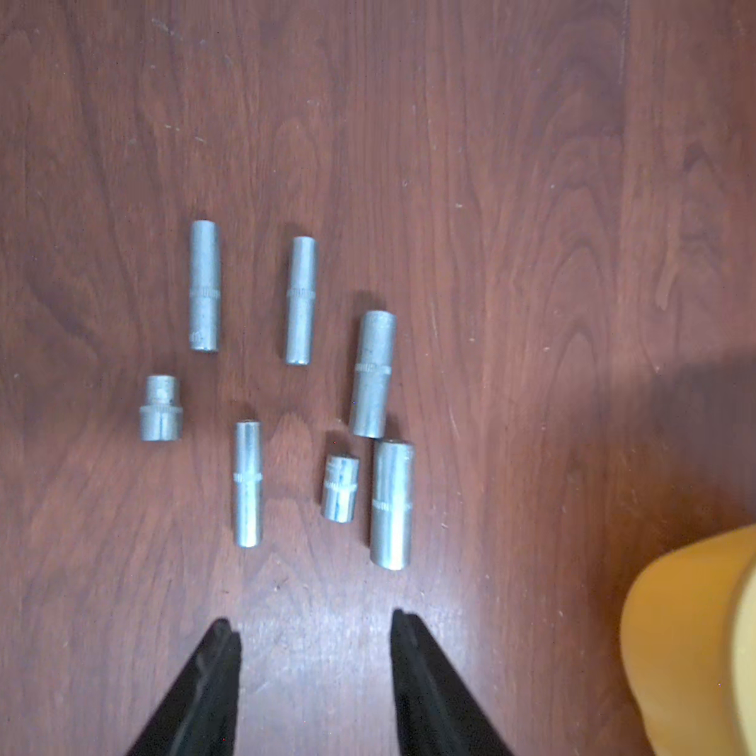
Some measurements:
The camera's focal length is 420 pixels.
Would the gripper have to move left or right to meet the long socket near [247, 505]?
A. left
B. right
A
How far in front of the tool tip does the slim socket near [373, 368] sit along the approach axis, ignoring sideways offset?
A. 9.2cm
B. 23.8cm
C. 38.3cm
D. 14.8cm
A
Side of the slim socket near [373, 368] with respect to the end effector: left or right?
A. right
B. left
A
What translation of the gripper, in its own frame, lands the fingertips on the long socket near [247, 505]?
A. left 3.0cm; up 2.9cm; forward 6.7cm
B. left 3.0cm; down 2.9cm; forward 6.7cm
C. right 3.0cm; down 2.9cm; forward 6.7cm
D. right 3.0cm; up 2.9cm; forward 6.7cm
B
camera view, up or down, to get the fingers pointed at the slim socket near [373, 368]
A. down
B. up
B
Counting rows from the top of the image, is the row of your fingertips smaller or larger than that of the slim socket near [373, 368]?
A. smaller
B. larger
B
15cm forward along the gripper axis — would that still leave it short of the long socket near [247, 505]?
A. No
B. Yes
A
